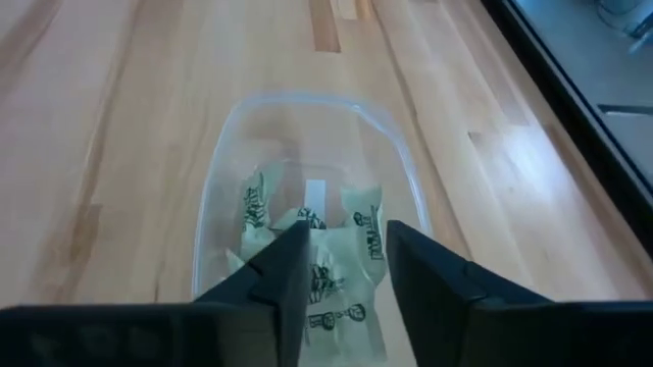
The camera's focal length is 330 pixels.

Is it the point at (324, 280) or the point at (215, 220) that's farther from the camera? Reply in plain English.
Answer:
Comparing the point at (215, 220) and the point at (324, 280), the more distant object is the point at (215, 220).
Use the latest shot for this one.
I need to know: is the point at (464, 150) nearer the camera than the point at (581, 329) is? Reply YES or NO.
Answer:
NO
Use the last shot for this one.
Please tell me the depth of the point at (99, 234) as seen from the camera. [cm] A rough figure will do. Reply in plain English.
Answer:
Relative to the camera, the point at (99, 234) sits at a depth of 17 centimeters.
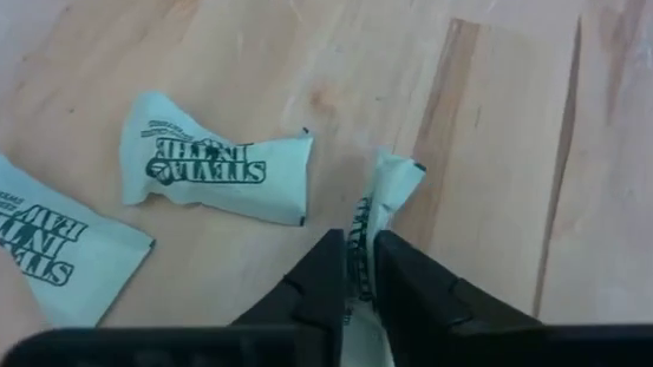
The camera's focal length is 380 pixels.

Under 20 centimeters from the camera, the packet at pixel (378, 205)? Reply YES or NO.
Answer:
YES
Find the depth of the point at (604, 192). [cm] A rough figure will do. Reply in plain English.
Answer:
By my estimate, the point at (604, 192) is 11 centimeters from the camera.
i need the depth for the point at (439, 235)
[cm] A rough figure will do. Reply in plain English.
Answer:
In camera coordinates, the point at (439, 235) has a depth of 11 centimeters.
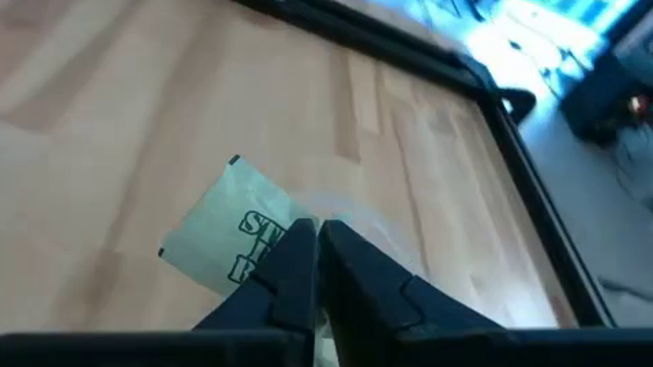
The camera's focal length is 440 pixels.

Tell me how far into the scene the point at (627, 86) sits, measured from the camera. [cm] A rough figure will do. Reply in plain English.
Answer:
In camera coordinates, the point at (627, 86) has a depth of 300 centimeters.
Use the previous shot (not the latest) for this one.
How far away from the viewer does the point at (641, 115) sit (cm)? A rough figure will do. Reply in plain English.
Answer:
From the lens, the point at (641, 115) is about 12 centimeters away.
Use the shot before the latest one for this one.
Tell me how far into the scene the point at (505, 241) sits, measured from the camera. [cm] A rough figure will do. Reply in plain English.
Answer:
Looking through the camera, the point at (505, 241) is about 11 centimeters away.
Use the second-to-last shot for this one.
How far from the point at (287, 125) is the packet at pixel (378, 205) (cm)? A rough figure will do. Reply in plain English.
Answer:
The Euclidean distance from the packet at pixel (378, 205) to the point at (287, 125) measures 4 centimeters.
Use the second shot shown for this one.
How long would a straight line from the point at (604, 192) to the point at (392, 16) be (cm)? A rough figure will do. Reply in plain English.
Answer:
The 3D distance between the point at (604, 192) and the point at (392, 16) comes to 9 centimeters.
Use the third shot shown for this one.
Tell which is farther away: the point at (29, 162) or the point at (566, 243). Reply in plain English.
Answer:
In terms of distance to the camera, between the point at (29, 162) and the point at (566, 243) the larger belongs to the point at (566, 243).
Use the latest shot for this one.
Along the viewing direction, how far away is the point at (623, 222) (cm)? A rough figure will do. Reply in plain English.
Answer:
The camera is separated from the point at (623, 222) by 263 centimeters.
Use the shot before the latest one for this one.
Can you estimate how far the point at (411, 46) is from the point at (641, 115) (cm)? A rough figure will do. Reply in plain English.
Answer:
distance from the point at (641, 115) to the point at (411, 46) is roughly 8 centimeters
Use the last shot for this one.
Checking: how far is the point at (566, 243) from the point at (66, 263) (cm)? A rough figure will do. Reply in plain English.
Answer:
The vector from the point at (566, 243) to the point at (66, 263) has a length of 39 centimeters.
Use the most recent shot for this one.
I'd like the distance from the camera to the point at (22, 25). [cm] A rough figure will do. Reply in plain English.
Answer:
Looking through the camera, the point at (22, 25) is about 30 centimeters away.
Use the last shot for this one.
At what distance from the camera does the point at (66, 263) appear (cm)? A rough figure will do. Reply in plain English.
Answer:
The camera sees the point at (66, 263) at a depth of 21 centimeters.
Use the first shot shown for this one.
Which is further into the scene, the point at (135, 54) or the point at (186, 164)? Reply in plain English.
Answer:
Seen from the camera, of the point at (135, 54) and the point at (186, 164) the further one is the point at (135, 54).
